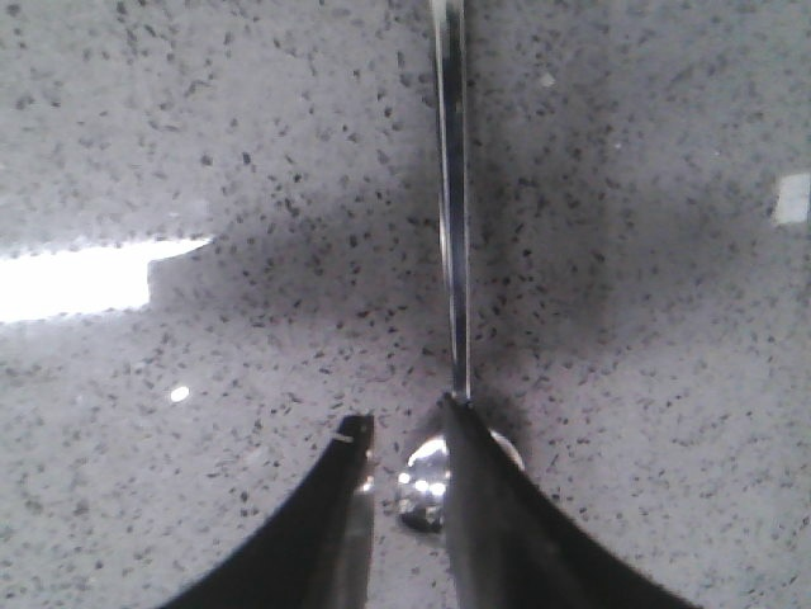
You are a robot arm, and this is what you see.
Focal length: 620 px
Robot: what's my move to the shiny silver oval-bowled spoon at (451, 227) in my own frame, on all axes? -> 0.9 centimetres right, then 3.0 centimetres up, then 5.6 centimetres forward
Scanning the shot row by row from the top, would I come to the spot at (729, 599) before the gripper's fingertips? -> no
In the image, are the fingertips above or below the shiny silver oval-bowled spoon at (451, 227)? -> below
